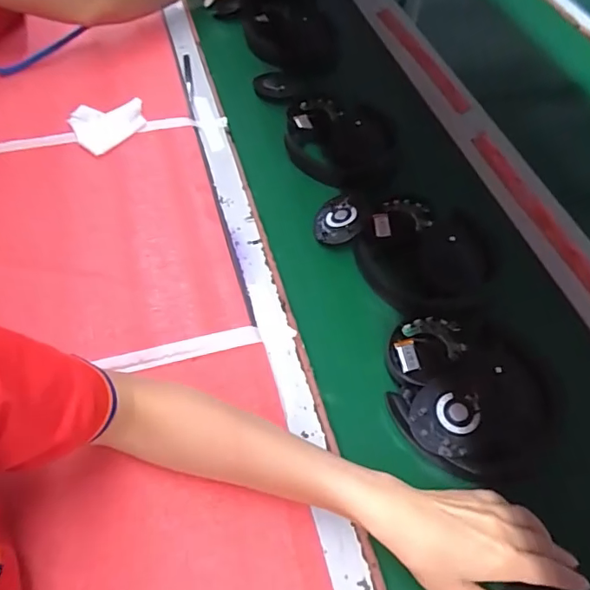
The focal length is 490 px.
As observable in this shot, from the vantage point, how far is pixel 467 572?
33.2cm

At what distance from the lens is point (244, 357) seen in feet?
1.570

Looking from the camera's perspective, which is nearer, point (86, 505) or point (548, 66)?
point (86, 505)

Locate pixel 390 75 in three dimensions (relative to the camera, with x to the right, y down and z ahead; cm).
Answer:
(15.0, -34.7, 77.3)

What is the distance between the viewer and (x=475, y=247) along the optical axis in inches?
21.29

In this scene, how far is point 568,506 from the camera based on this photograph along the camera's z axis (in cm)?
41.3

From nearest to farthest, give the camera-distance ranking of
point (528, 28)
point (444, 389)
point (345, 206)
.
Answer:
point (444, 389)
point (345, 206)
point (528, 28)

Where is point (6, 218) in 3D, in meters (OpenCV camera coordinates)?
(-0.320, -0.085, 0.542)

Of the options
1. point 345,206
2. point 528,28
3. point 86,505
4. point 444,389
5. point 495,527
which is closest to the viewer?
point 495,527

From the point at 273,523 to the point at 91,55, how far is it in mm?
696

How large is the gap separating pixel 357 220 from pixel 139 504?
0.367m

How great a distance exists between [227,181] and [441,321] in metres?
0.314

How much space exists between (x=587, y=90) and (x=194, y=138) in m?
1.521

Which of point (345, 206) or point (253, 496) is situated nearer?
point (253, 496)

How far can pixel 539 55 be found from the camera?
1.601m

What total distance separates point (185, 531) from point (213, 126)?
1.670 ft

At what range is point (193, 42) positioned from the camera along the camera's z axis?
30.51 inches

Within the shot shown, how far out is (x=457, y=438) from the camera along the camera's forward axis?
0.423 m

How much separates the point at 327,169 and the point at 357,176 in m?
0.040

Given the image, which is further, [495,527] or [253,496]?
[253,496]

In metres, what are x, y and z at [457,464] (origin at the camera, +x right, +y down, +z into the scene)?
(0.139, 0.145, 0.416)

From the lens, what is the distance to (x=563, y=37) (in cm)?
151.4

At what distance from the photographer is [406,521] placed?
1.100ft
